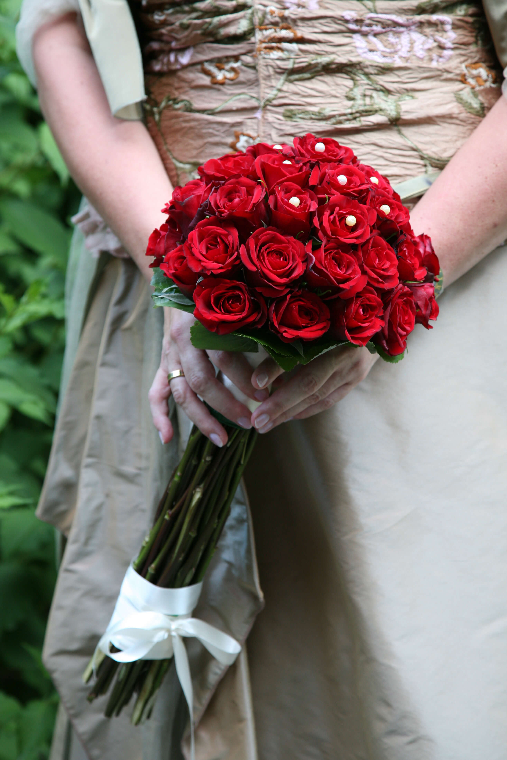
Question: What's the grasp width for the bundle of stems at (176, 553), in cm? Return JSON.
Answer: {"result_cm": 5.3}

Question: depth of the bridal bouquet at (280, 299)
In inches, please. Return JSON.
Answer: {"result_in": 18.7}

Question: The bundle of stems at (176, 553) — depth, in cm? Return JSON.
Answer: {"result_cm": 59.9}

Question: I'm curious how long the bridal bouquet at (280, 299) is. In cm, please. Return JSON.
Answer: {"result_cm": 39.1}

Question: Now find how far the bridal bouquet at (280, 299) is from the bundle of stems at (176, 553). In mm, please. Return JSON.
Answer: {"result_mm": 234}

